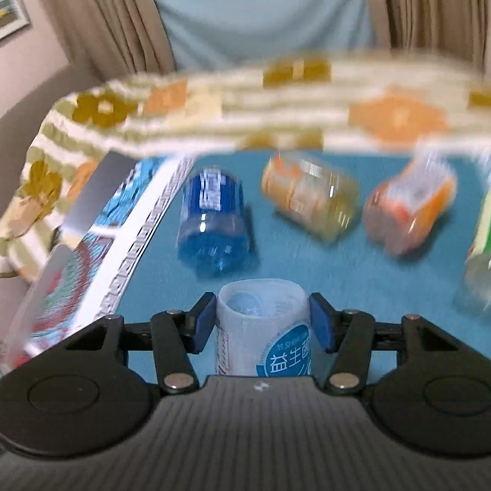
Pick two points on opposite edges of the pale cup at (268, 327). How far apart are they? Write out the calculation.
Real span: about 4.2 cm
Endpoints: (217, 327), (310, 327)
Apparent span = 310 - 217 = 93 px
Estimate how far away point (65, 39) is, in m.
1.073
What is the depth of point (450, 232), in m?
0.227
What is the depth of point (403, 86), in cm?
73.6
